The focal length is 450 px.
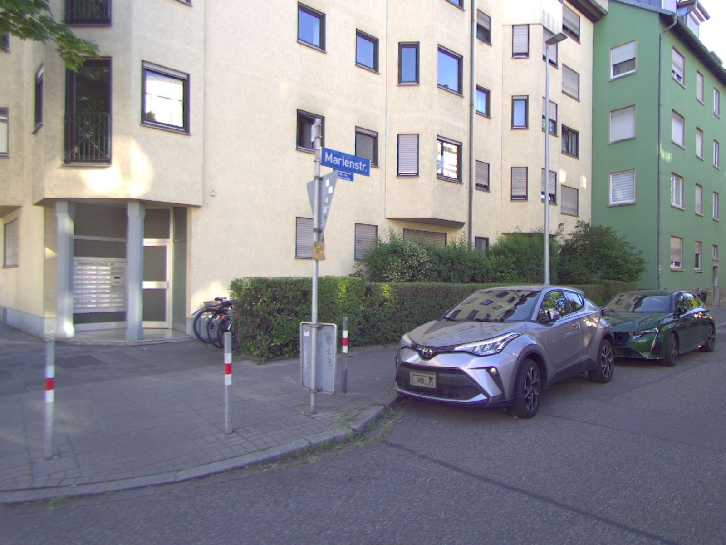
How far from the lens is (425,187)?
13.4 metres

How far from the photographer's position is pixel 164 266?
11590mm

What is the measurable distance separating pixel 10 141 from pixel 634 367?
15.5 metres

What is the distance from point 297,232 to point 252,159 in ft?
6.76

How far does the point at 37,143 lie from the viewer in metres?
9.33

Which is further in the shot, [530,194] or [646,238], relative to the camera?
[646,238]

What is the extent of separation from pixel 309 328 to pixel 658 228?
20.9 meters

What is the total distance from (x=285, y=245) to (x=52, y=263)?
4.89 meters

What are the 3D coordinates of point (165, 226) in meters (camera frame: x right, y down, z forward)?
(-4.97, -1.11, 11.56)

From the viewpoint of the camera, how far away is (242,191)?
10886 millimetres

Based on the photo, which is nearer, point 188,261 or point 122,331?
point 122,331

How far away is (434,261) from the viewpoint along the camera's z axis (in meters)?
12.3

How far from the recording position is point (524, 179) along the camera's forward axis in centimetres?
1712

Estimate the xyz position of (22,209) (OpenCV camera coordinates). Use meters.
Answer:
(-8.52, -1.52, 11.67)

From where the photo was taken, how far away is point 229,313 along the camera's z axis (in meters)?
8.33

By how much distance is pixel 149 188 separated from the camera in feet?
31.0

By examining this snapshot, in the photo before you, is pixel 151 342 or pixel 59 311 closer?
pixel 151 342

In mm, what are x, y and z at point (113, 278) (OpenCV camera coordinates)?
(-6230, 149, 11506)

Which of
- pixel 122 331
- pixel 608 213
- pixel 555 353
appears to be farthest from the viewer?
pixel 608 213

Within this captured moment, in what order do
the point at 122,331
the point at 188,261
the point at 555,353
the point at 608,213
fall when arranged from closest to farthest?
1. the point at 555,353
2. the point at 122,331
3. the point at 188,261
4. the point at 608,213

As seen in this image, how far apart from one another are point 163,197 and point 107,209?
4.31 feet

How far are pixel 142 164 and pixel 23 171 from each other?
4.58 metres

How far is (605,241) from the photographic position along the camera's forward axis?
16.9 metres
